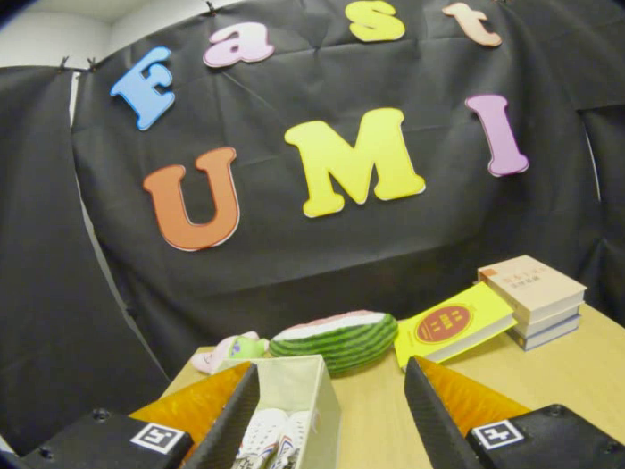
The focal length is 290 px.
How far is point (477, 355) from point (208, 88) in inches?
45.26

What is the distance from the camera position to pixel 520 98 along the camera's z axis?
66.9 cm

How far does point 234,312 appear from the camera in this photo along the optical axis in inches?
34.12

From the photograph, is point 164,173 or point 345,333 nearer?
point 345,333

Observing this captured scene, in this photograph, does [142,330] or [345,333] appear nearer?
[345,333]

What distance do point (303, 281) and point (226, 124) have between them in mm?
601

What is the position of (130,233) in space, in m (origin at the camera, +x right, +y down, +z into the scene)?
(-0.633, -0.013, 0.855)

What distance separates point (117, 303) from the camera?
2.715 ft

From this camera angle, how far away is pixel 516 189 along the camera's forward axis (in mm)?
743

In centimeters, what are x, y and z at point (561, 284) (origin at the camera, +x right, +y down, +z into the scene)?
(57.1, 12.3, 46.5)

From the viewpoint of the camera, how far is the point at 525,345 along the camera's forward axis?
44.8 cm

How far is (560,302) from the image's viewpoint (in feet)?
1.351

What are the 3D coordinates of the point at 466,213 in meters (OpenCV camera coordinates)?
(0.460, -0.077, 0.776)

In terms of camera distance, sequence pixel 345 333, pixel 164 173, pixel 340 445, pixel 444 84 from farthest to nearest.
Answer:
1. pixel 164 173
2. pixel 444 84
3. pixel 345 333
4. pixel 340 445

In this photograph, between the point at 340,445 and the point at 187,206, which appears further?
the point at 187,206

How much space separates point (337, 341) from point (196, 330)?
60.4cm

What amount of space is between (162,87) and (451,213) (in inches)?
42.92

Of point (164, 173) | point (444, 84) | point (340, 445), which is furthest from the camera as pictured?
point (164, 173)

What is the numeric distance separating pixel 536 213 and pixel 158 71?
1.458 metres

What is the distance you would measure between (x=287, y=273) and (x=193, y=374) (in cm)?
43.6

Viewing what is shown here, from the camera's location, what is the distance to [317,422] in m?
0.305

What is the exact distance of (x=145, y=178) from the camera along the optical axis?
0.847 meters

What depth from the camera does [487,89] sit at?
0.687m
